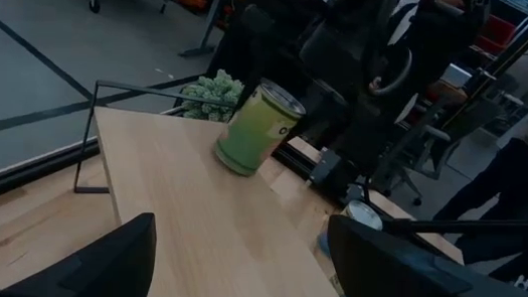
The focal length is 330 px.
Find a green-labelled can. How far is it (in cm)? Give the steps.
Position in the image: (258, 127)
Edges: (226, 165), (287, 92)
Apparent span = √((287 - 226)² + (165 - 92)²) = 95 px
Actual span ≈ 11.2 cm
Depth = focal length · actual span / apparent span = 330 · 11.2 / 95 = 38.9 cm
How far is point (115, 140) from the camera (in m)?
0.36
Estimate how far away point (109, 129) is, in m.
0.37
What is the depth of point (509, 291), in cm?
6.1
